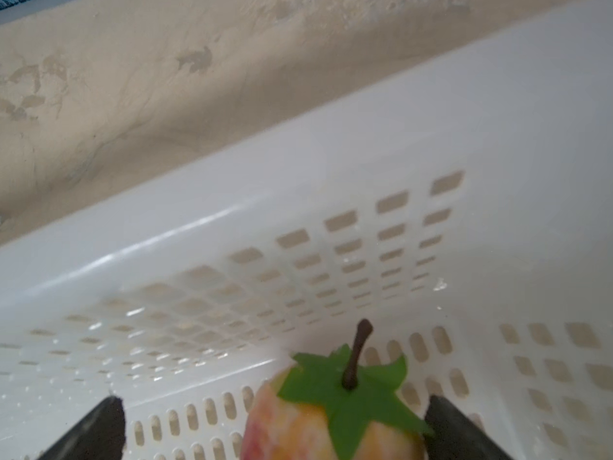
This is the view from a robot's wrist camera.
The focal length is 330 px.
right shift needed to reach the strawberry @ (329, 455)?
yes
